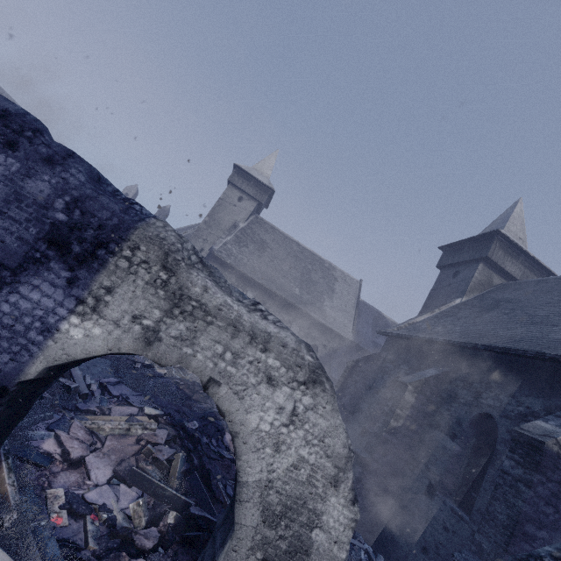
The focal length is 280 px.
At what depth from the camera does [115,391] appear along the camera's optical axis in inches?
325

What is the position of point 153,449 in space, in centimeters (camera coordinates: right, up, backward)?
(-276, -367, -610)

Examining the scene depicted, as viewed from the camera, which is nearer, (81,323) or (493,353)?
(81,323)

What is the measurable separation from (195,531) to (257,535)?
2.67m

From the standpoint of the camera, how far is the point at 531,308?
1072 centimetres

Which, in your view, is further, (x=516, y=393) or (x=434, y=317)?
(x=434, y=317)

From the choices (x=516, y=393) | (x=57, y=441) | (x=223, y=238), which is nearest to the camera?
(x=57, y=441)

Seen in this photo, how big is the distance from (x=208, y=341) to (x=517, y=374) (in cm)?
907

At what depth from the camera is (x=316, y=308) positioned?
910 inches

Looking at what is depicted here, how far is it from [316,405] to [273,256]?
21609 mm

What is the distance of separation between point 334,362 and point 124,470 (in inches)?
741

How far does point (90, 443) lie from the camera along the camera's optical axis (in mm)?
5742

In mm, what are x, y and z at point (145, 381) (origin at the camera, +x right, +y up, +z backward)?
(-4801, -3612, -10008)

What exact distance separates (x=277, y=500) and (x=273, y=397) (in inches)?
41.9

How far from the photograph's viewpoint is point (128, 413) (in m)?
7.10

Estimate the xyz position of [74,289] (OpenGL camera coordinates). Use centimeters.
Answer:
(-241, -11, -328)

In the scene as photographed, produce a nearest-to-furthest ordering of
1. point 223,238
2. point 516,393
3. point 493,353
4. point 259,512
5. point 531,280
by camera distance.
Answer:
point 259,512 → point 516,393 → point 493,353 → point 531,280 → point 223,238

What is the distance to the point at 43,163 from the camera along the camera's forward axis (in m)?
3.49

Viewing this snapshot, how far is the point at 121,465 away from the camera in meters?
5.48

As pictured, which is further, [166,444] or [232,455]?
[232,455]

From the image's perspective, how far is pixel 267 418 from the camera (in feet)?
10.7

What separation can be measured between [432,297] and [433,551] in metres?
13.4

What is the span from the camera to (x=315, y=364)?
11.4ft
